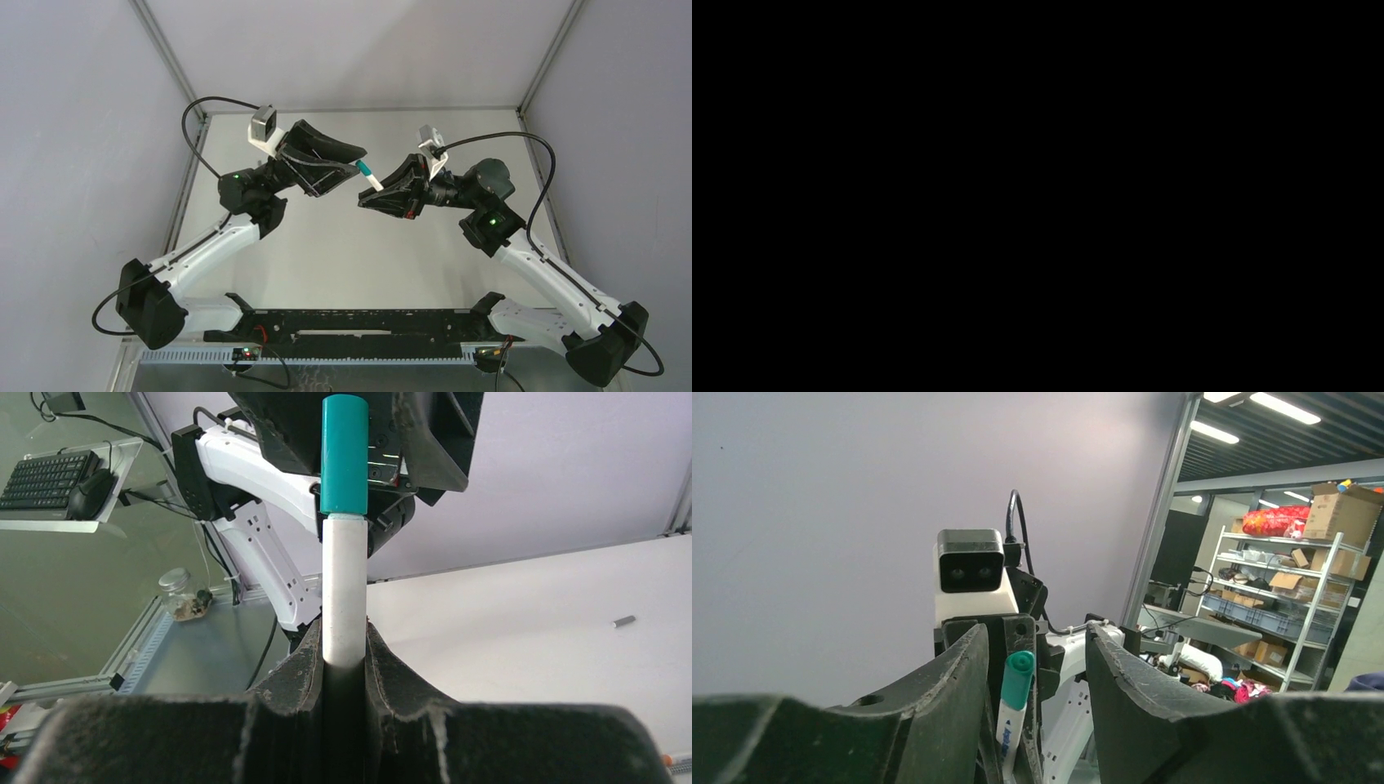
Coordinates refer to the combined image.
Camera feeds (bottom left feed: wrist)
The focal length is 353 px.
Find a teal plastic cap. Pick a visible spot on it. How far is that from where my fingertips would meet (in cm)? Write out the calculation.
Where the fingertips would meet: at (344, 628), depth ≈ 14.9 cm
Teal plastic cap: at (344, 452), depth ≈ 9.0 cm
Forward = object depth - fingertip depth = 9.0 - 14.9 = -5.9 cm
Right of the fingertips ≈ 0.1 cm
Down from the fingertips ≈ -5.2 cm
Distance = √(forward² + right² + down²) = √((-5.9)² + 0.1² + (-5.2)²) = 7.9 cm
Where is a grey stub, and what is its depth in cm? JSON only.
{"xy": [624, 621], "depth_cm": 58.2}
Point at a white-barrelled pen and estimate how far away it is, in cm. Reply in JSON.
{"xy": [343, 588], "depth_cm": 9.6}
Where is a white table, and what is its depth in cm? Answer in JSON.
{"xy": [530, 638], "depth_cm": 60.2}
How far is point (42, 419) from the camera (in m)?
0.745
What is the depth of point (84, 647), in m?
1.462
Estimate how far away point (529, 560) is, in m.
0.755
